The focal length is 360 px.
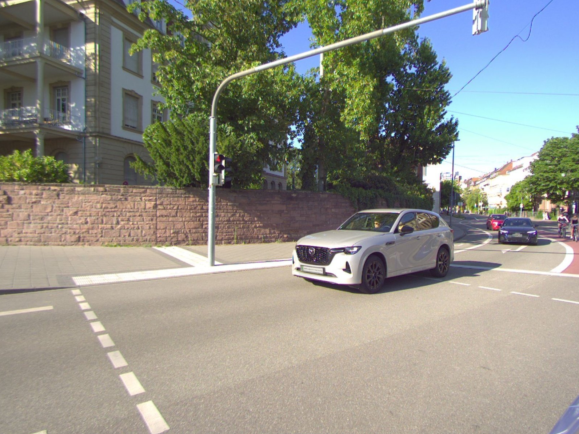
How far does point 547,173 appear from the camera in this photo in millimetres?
64028

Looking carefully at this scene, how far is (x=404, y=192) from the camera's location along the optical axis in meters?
22.6

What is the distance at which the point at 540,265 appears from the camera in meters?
10.6

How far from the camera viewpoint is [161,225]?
1461 centimetres

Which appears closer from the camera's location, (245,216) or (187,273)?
(187,273)

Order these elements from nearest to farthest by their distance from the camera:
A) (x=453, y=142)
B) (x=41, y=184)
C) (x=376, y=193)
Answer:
(x=41, y=184), (x=376, y=193), (x=453, y=142)

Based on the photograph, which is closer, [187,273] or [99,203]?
[187,273]

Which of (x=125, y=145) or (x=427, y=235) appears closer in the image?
(x=427, y=235)

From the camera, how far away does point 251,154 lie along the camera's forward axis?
1520 centimetres

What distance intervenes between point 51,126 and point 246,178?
1617cm

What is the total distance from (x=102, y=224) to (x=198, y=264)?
5869 millimetres

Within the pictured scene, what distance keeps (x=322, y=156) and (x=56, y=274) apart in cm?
1238

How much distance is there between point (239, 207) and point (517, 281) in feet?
35.3

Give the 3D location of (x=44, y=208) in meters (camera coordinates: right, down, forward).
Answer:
(-9.05, -0.30, 13.72)

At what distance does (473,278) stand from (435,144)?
78.7 ft

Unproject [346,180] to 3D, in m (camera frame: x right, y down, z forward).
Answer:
(3.68, -2.24, 22.97)

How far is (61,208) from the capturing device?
13817mm

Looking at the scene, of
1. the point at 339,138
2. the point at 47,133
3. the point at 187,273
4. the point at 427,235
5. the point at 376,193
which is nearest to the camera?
the point at 427,235

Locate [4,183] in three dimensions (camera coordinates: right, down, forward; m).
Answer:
(-10.36, -1.20, 13.54)

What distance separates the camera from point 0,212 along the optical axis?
44.4ft

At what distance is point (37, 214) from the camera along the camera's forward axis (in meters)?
13.7

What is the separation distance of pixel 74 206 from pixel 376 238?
39.2 ft

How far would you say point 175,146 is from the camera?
13.5 m
